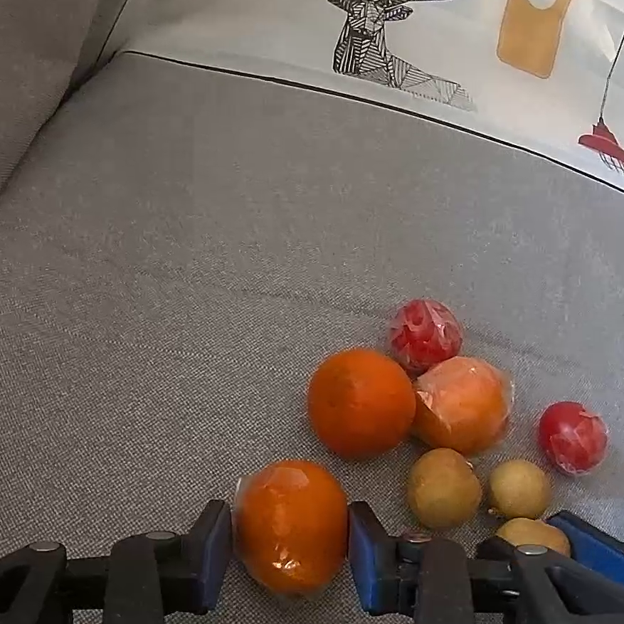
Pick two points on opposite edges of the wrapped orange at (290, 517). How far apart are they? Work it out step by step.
Actual size ≈ 3.7 cm
Edge pixels: (288, 459), (293, 594)
Apparent size = √((293 - 288)² + (594 - 459)²) = 135 px
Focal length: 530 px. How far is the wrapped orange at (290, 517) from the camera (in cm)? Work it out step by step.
Distance = focal length · actual size / apparent size = 530 · 3.7 / 135 = 14.5 cm
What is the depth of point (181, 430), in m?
0.187
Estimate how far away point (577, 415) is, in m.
0.205
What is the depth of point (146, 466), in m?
0.176
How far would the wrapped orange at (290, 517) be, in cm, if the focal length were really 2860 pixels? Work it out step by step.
Distance = focal length · actual size / apparent size = 2860 · 3.7 / 135 = 78.4 cm
